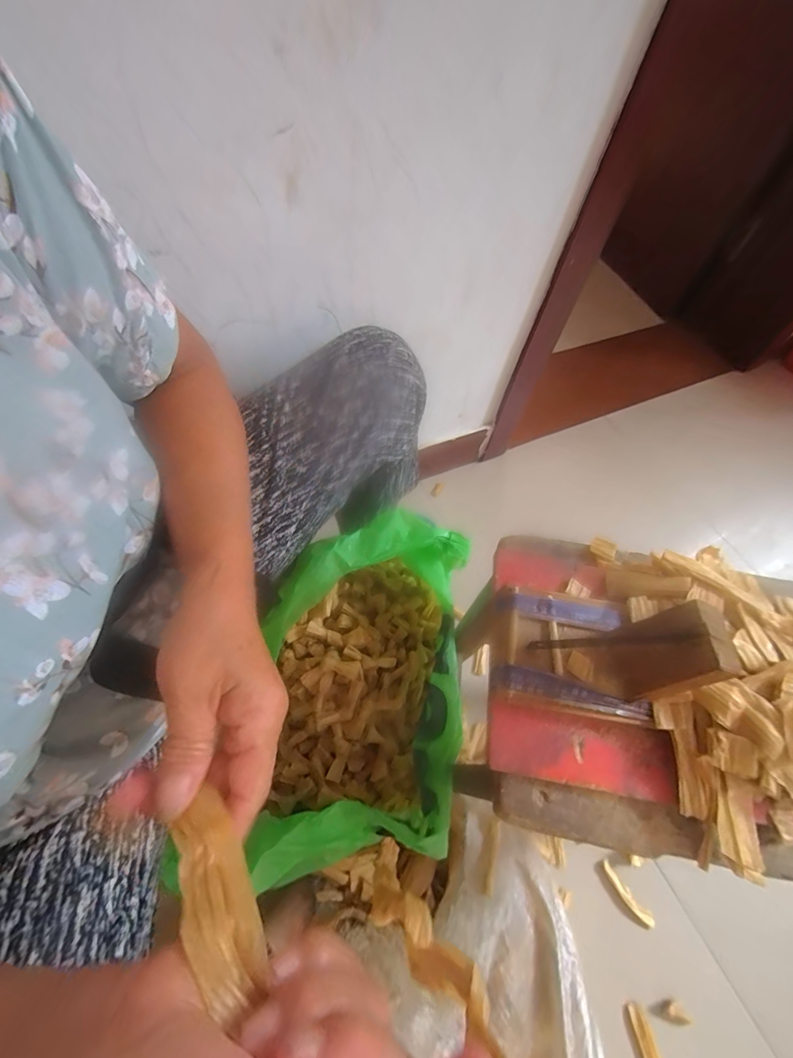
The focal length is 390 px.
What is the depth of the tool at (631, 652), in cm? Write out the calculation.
Opposite edges: (494, 652), (740, 666)
Real span across the line of sight: about 16.5 cm
Span in the image = sqrt((740 - 494)^2 + (666 - 652)^2) = 246 px
Distance = focal length * real span / span in the image = 390 * 16.5 / 246 = 26.2 cm
